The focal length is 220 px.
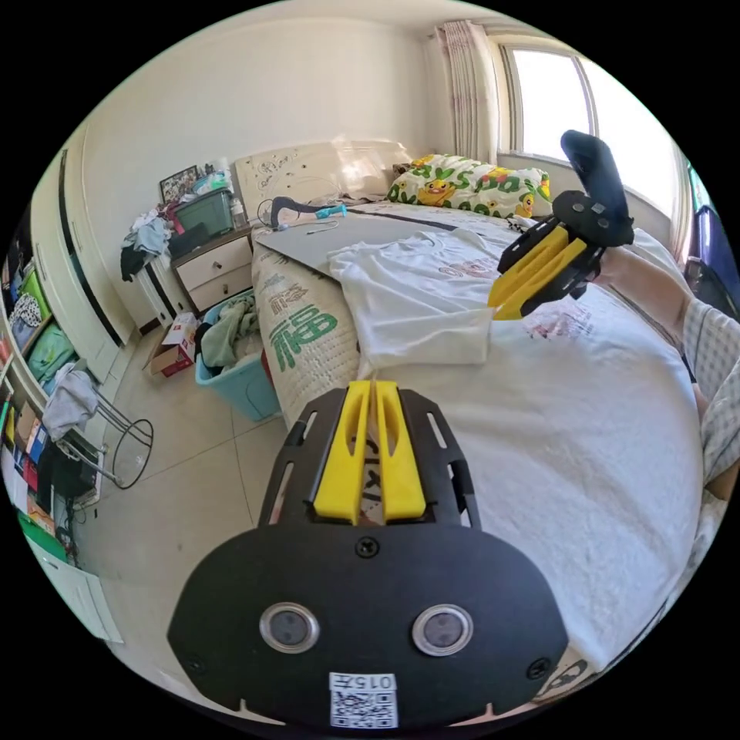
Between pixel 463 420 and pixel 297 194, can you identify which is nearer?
pixel 463 420

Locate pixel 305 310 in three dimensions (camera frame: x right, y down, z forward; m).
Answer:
(-0.108, -0.108, 0.331)

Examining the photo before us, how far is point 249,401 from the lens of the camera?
692 mm

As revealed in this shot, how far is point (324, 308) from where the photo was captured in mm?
321

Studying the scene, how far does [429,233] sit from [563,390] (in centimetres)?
57.7

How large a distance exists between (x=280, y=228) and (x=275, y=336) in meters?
1.028

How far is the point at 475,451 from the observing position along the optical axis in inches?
5.86

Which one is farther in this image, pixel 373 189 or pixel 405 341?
pixel 373 189

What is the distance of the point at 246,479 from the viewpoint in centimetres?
63.9

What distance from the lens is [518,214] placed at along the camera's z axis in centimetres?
90.0

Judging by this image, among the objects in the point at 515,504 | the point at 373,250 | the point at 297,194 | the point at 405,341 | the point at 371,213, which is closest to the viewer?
the point at 515,504

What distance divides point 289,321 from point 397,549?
33.8 cm

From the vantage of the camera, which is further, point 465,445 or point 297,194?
point 297,194

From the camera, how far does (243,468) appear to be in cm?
66.8

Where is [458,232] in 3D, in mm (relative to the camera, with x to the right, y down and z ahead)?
(260, -436, 538)

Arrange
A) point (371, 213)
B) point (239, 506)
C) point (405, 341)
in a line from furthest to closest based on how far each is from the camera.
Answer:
point (371, 213) → point (239, 506) → point (405, 341)

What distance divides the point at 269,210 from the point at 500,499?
1.774 metres

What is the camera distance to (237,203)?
1.195 metres

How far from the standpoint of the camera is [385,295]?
0.285 metres

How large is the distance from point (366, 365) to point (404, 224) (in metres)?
0.765

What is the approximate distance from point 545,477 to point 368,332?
0.222 m

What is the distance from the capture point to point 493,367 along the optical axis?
7.78 inches

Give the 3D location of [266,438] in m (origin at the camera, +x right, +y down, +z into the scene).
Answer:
(-0.405, 0.235, 0.749)
